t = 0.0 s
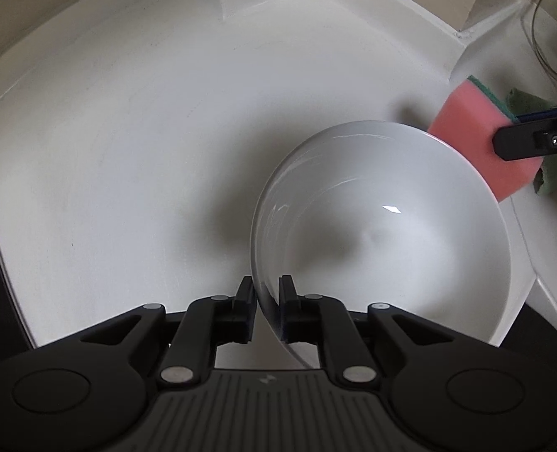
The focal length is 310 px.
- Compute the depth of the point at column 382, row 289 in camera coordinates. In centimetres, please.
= 20.5
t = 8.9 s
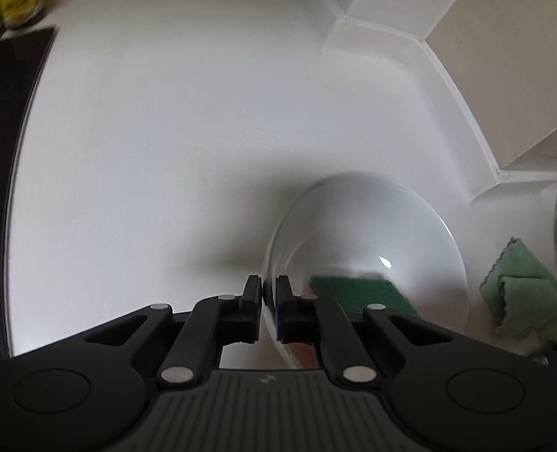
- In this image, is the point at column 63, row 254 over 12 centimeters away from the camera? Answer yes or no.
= yes
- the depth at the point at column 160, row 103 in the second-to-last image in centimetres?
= 29.9
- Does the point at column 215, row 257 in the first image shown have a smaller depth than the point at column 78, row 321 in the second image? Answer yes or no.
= no
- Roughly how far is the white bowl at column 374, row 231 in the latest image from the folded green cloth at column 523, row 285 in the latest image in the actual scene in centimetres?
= 27.5
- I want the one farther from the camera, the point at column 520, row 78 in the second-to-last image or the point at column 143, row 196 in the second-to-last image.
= point at column 520, row 78 in the second-to-last image
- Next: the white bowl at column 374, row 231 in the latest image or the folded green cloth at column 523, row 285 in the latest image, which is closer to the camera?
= white bowl
